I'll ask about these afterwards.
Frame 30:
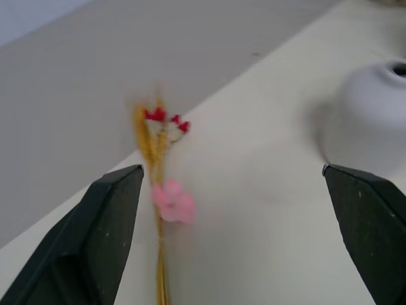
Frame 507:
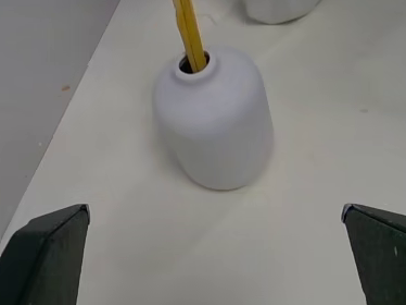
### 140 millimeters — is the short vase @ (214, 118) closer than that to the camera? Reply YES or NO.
NO

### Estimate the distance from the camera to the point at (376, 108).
310 millimeters

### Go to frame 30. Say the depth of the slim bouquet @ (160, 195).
241 millimeters

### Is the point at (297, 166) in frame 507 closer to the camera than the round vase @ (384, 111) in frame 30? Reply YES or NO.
NO

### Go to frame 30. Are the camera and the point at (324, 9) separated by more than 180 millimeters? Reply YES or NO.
YES

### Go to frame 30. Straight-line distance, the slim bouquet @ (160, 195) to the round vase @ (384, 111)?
184 millimeters

